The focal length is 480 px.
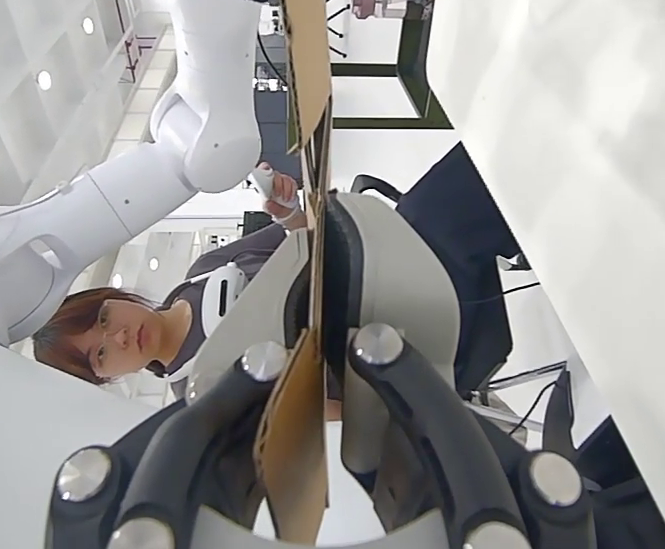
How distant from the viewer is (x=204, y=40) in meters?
0.37

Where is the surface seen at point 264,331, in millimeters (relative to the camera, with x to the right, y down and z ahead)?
(-14, 11, 96)

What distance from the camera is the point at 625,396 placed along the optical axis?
291 millimetres

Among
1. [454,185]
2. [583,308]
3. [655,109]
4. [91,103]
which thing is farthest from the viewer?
[91,103]

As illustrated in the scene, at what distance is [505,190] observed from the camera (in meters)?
0.43

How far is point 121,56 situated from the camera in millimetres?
6383

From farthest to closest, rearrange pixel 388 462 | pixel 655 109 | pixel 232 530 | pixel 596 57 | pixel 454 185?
pixel 454 185 → pixel 596 57 → pixel 655 109 → pixel 388 462 → pixel 232 530

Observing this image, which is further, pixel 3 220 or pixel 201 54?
pixel 3 220

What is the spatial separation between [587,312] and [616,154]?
0.364 feet

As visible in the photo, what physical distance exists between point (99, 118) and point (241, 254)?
20.126 feet

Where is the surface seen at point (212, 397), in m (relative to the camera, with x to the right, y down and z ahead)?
(-0.020, 0.020, 0.081)

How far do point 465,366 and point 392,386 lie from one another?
78.6cm

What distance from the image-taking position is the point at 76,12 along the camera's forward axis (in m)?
5.50

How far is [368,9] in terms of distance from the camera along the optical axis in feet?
3.36

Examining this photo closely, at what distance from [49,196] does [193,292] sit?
493 mm

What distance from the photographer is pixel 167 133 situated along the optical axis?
46.6 cm

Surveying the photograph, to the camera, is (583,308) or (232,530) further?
(583,308)

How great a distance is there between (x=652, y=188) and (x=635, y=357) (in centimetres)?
10.0

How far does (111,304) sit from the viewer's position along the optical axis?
0.88 meters

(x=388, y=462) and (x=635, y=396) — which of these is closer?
(x=388, y=462)

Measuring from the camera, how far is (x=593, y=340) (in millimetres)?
320

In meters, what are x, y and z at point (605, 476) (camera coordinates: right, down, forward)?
(0.406, 0.303, 0.720)

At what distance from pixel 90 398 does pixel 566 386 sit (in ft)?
2.46
